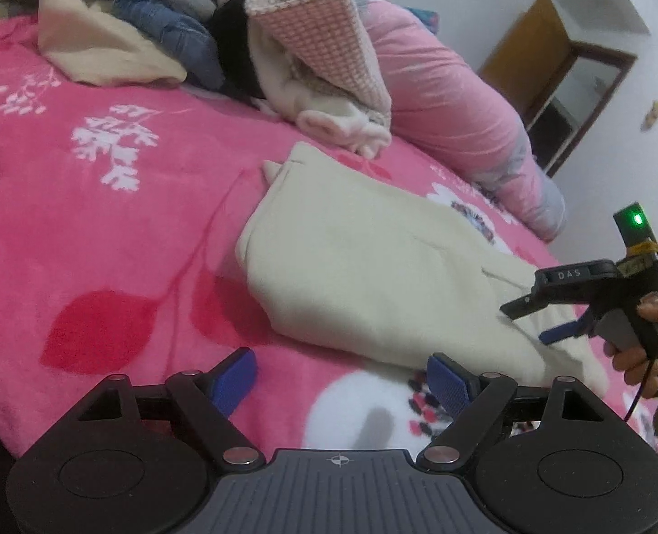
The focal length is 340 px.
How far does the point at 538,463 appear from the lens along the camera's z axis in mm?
49

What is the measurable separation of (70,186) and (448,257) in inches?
12.27

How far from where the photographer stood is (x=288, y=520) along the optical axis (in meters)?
0.043

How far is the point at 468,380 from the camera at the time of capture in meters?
0.101

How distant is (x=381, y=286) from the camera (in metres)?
0.204

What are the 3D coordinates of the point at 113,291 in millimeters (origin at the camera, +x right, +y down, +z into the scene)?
(-101, 10, 135)

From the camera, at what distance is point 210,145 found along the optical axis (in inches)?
11.82

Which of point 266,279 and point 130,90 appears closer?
point 266,279

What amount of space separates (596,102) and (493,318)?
2582 millimetres

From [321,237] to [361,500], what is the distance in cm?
17.0

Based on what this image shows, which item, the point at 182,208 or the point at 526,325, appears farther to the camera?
the point at 526,325

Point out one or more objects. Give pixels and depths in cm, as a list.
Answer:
- cream folded garment (377, 269): 21.6 cm
- pink flowered bedsheet (113, 232): 15.9 cm
- rolled pink quilt (453, 115): 73.6 cm

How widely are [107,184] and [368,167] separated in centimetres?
42.8

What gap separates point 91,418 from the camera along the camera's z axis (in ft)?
0.229

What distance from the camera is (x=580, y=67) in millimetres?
2051

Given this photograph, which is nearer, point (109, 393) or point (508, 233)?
point (109, 393)

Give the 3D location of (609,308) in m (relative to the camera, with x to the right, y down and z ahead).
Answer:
(0.264, 0.037, 0.238)

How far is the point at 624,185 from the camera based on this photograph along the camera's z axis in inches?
53.64
